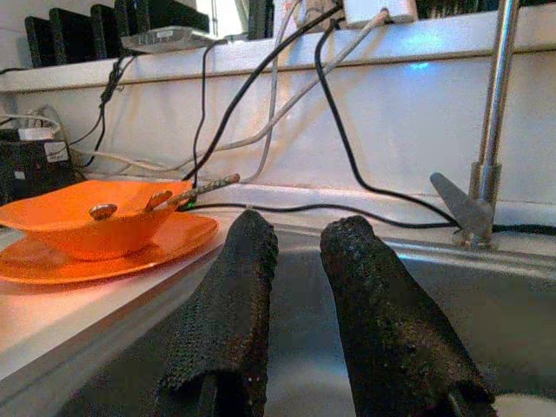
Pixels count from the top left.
What's the range from the camera to the orange plate near x=114, y=255 (mm)?

~359 millimeters.

How far apart, point to point, are the spot at x=391, y=349 and the orange plate near x=114, y=255 (mm)?

~354 millimeters.

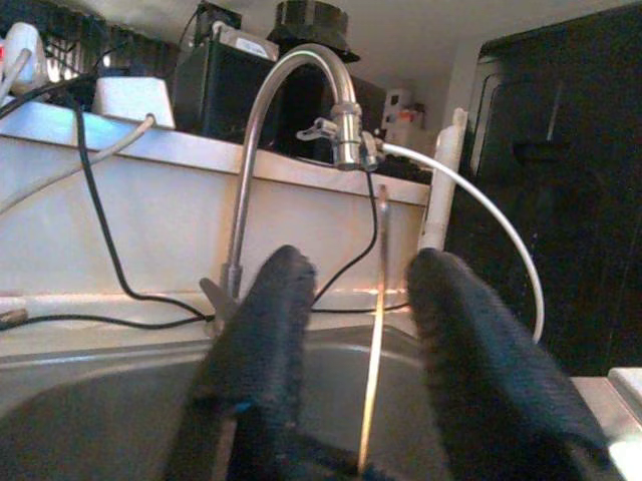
What's the range from the camera to the spot at x=510, y=342 (mm)?

~65 millimeters.

How far apart, point to point, are the curved tap near x=308, y=53 and the spot at x=44, y=260 (mm)?

~350 millimeters.

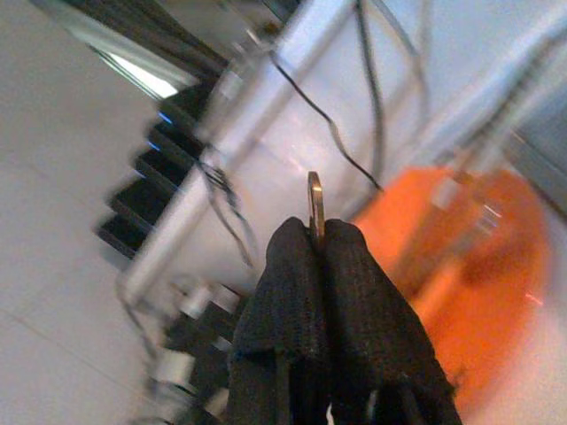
What's the range from the camera to the spot at x=23, y=266 (mm)?

~622 millimeters.

How far apart, point to point, are the spot at x=181, y=262 and the thin metal utensil near x=315, y=198 (mm)?

~587 millimeters.

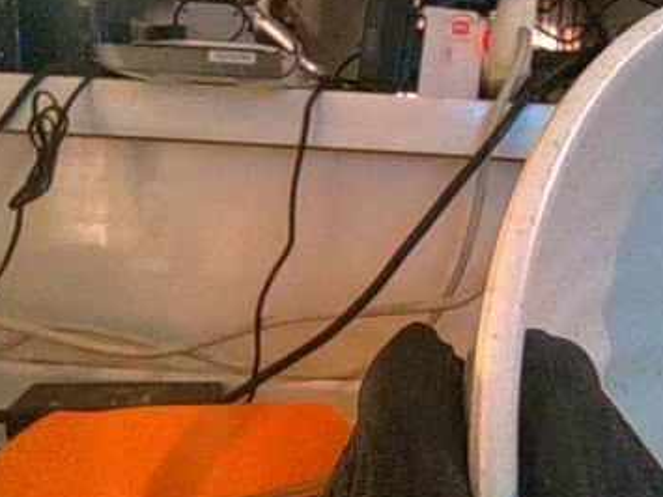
What's the range from the camera to the spot at x=118, y=60 (mm)?

~479 millimeters.

How far apart, point to point, are the spot at x=572, y=127 and the spot at x=53, y=269 (mm)?

~521 millimeters.

